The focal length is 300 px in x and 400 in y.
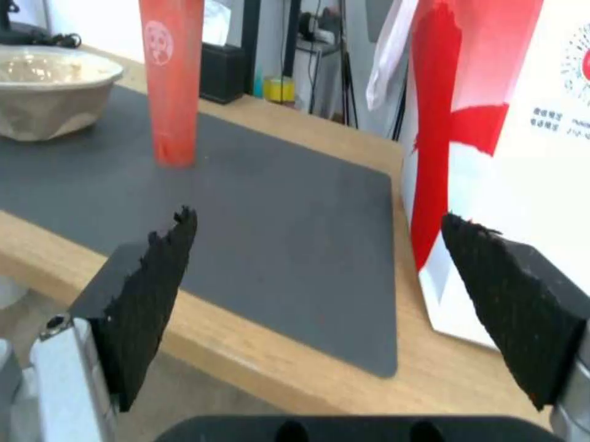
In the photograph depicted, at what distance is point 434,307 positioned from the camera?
0.924 feet

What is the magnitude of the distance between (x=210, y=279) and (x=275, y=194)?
0.17 m

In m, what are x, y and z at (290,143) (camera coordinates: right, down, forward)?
(-0.011, -0.110, 0.572)

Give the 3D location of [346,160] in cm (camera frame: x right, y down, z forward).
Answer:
(9.9, -8.7, 57.9)

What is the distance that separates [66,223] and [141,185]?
90mm

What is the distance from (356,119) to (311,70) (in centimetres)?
100.9

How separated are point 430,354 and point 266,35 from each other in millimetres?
1057

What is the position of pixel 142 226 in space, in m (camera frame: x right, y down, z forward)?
(-0.169, 0.005, 0.326)

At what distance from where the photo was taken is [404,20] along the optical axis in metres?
0.29

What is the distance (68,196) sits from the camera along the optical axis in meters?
0.34

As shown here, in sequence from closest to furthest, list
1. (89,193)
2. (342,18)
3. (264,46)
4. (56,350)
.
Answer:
(56,350) → (89,193) → (264,46) → (342,18)

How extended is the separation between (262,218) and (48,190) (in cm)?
24.7

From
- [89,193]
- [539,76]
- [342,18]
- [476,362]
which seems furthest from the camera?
[342,18]

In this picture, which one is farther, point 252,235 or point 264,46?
point 264,46

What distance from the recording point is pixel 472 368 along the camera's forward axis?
10.40 inches

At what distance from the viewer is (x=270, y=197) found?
42.5 centimetres

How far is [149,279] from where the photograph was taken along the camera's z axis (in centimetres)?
9.0

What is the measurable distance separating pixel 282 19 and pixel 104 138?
108.4 cm

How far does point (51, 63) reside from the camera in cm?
46.5

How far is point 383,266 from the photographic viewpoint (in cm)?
35.5

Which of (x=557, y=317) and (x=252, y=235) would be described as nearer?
(x=557, y=317)

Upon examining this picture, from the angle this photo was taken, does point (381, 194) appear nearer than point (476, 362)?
No

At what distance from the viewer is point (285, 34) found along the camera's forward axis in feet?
4.57
